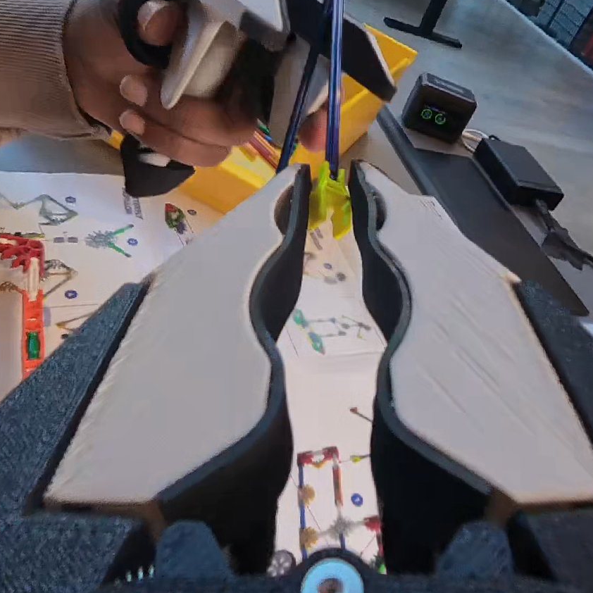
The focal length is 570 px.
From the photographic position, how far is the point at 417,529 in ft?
0.26

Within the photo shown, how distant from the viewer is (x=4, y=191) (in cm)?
38.9

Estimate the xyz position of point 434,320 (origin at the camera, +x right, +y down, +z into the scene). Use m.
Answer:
(0.022, 0.003, 0.087)

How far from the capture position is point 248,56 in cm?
24.2

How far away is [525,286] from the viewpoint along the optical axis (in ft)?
0.30

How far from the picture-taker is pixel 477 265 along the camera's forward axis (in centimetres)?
9.7

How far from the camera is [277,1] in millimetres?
162

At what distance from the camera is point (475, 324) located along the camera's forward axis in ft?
0.28

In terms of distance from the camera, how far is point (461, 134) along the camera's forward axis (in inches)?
26.33

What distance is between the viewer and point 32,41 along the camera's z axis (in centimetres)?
28.0
